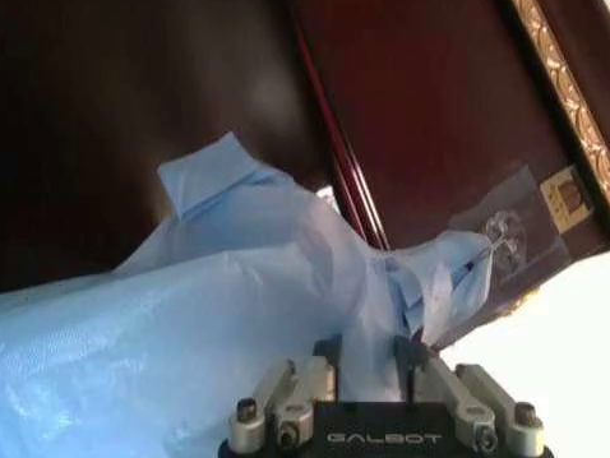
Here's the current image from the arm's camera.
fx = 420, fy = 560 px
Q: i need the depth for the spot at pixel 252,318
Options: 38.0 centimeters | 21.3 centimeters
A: 21.3 centimeters
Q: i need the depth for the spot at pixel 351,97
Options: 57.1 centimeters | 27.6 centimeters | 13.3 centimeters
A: 27.6 centimeters
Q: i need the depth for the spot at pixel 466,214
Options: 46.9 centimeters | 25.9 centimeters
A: 25.9 centimeters
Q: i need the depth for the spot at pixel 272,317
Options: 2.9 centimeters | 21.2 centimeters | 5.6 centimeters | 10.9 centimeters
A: 21.2 centimeters
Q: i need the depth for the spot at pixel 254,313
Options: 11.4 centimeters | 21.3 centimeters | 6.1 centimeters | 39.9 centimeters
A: 21.3 centimeters
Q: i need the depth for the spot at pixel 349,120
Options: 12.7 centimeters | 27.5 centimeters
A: 27.5 centimeters
